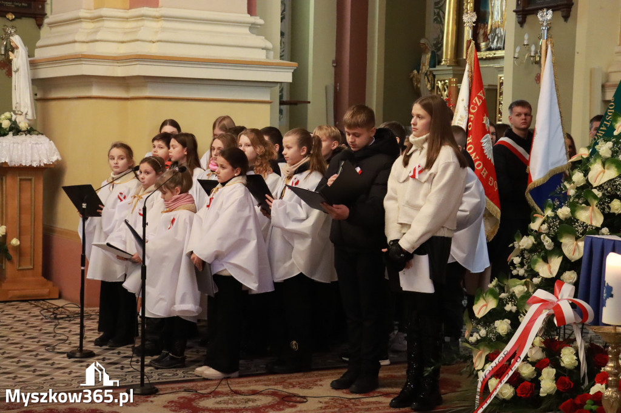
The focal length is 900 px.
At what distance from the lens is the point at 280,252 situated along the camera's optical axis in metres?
5.78

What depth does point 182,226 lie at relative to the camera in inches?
228

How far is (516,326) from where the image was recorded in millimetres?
4344

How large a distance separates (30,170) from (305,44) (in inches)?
263

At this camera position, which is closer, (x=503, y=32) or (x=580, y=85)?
(x=580, y=85)

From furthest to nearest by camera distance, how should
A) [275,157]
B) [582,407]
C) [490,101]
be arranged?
[490,101], [275,157], [582,407]

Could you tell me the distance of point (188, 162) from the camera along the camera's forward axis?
6617mm

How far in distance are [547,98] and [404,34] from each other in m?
8.07

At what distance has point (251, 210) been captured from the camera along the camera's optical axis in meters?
5.52

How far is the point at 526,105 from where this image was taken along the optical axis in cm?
691

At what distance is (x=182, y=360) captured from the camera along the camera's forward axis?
580cm

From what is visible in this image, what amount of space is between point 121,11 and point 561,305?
5501 millimetres

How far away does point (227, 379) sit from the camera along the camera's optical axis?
5.43 metres

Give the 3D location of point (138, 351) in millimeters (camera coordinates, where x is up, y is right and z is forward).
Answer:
(-987, -1168, 6094)

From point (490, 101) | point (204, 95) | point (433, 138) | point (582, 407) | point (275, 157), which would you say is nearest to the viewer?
point (582, 407)

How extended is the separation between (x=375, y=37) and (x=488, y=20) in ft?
6.01

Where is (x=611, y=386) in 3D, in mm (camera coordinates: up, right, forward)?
(-636, 1065, 3172)

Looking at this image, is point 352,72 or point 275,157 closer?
point 275,157

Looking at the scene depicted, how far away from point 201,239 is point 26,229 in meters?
3.41

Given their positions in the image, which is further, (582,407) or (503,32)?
(503,32)

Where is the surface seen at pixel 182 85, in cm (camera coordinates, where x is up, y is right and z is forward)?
(106, -112, 785)

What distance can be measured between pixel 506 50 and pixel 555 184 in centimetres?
529

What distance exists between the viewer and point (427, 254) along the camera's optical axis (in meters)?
4.73
